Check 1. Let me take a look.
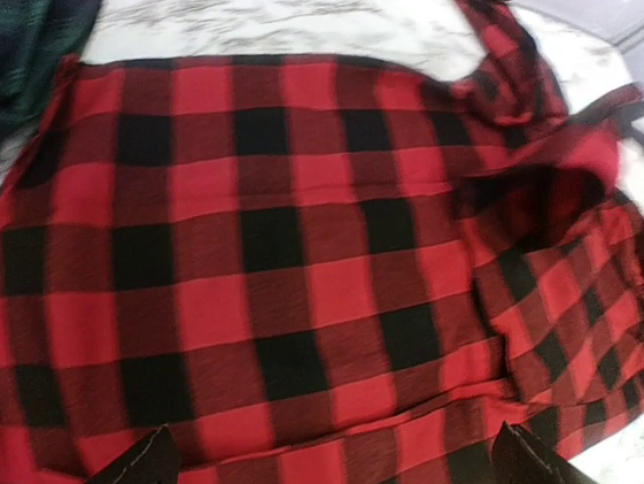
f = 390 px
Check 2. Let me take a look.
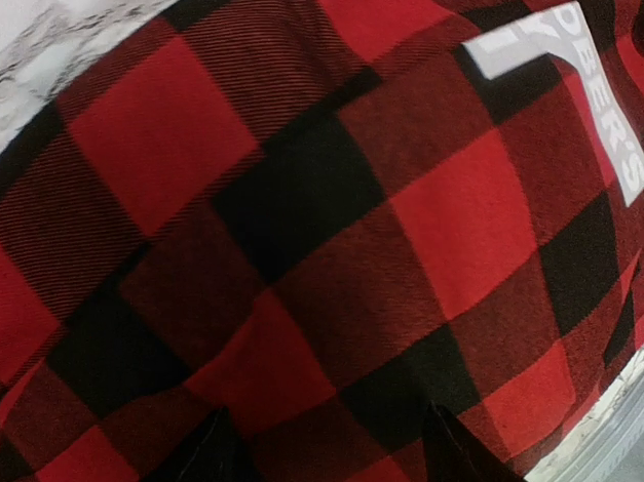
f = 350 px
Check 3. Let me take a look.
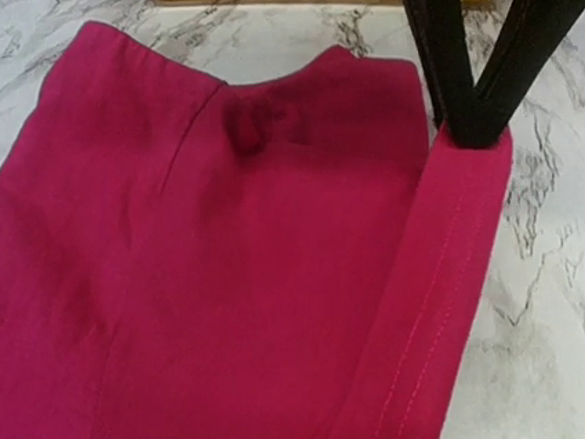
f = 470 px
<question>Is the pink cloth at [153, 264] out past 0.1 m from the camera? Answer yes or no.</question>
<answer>yes</answer>
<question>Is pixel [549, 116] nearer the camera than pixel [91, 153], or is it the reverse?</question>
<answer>pixel [91, 153]</answer>
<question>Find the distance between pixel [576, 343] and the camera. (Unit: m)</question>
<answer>0.157</answer>
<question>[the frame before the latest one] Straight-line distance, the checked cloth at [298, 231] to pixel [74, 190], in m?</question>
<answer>0.062</answer>
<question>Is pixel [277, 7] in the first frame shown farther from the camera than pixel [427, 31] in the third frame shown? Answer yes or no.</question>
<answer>yes</answer>
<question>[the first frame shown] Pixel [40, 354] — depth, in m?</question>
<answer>0.173</answer>
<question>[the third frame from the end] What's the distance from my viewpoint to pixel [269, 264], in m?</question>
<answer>0.233</answer>
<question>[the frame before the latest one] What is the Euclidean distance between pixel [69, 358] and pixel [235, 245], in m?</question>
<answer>0.063</answer>
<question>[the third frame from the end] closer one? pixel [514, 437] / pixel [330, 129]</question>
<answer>pixel [514, 437]</answer>
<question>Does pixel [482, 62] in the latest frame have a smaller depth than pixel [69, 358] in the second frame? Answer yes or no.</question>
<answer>no</answer>
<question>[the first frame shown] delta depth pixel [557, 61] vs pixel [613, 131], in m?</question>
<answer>0.218</answer>
